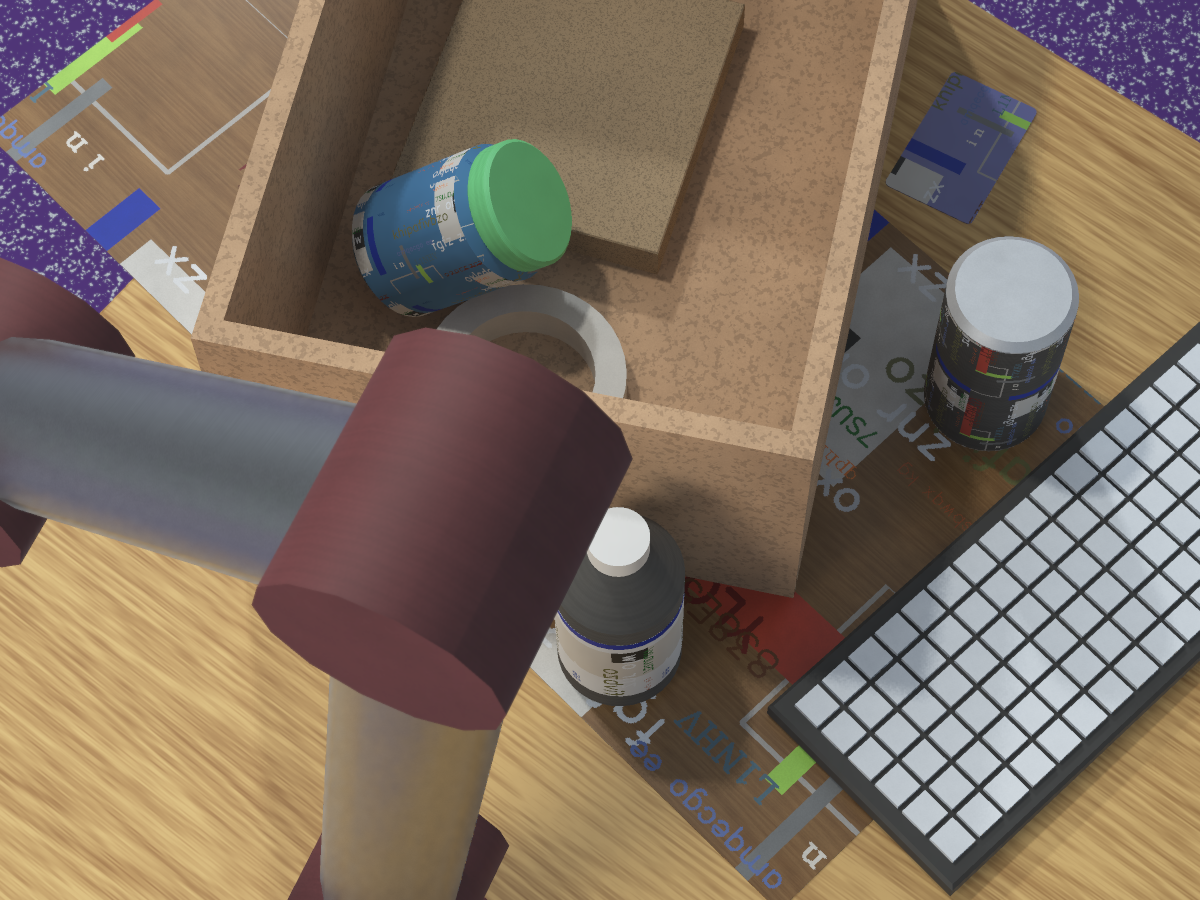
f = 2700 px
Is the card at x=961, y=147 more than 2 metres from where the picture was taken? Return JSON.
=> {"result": false}
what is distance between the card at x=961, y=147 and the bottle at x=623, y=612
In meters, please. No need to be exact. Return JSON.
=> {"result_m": 0.4}
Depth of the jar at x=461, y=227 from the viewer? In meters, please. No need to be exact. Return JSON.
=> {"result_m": 1.4}
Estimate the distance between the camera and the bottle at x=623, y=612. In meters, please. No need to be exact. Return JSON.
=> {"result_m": 1.3}
